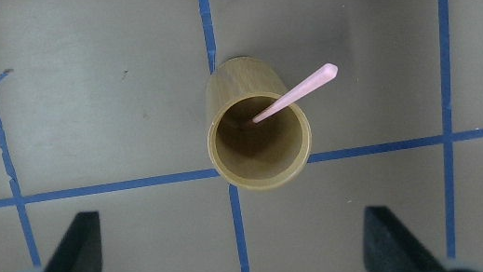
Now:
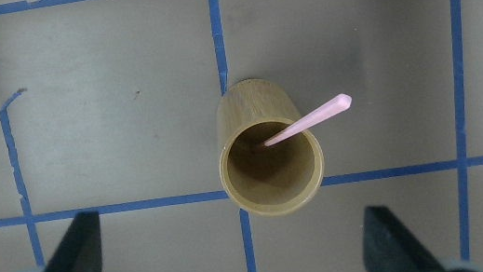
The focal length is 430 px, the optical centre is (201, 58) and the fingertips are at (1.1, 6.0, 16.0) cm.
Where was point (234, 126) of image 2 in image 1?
[223, 101]
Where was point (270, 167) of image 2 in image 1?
[258, 143]
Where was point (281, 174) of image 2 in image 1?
[269, 150]
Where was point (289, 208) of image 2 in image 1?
[278, 182]
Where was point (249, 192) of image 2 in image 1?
[238, 167]
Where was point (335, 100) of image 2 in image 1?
[321, 70]
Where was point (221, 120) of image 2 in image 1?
[210, 98]
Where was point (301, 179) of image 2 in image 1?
[289, 154]
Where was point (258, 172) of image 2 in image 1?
[246, 149]
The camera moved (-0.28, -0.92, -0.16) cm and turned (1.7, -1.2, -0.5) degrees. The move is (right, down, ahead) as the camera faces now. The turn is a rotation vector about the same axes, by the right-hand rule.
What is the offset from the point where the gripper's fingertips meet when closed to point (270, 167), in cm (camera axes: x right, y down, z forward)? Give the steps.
Same point in image 1: (258, 143)
Lens distortion: small, but there's too little parallax to triangulate reliably
Depth ~ 41.4 cm
Right of the camera = (x - centre x) * depth / focal length = (270 - 201) * 41.4 / 430 = 6.6 cm
Down from the camera = (y - centre y) * depth / focal length = (167 - 58) * 41.4 / 430 = 10.5 cm
From the fingertips = (right, down, depth) - fingertips = (6.6, 10.5, 41.4) - (1.1, 6.0, 16.0) = (5.5, 4.5, 25.4) cm
If I closed now, would that point be between the fingertips? no
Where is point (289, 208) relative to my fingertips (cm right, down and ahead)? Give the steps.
Same point in image 1: (278, 182)
Lens distortion: small
Corrected for the turn = (278, 182) rotated by (-1.7, 1.2, 0.5) degrees = (287, 197)
Shift in y = 197 - 208 = -11 px
Pixels from centre = 197 - 58 = 139 px
Depth = (focal length * move down - pixels from centre * move ahead) / shift = (430 * (-0.92) - 139 * (-0.16)) / (-11) = (-395.6 - (-22.24)) / (-11) = -373.36 / (-11) = 33.9 cm
Right of the camera = (x - centre x) * depth / focal length = (289 - 201) * 33.9 / 430 = 6.9 cm
Down from the camera = (y - centre y) * depth / focal length = (208 - 58) * 33.9 / 430 = 11.8 cm
From the fingertips = (right, down, depth) - fingertips = (6.9, 11.8, 33.9) - (1.1, 6.0, 16.0) = (5.8, 5.8, 17.9) cm
If I closed now, would that point be between the fingertips? no
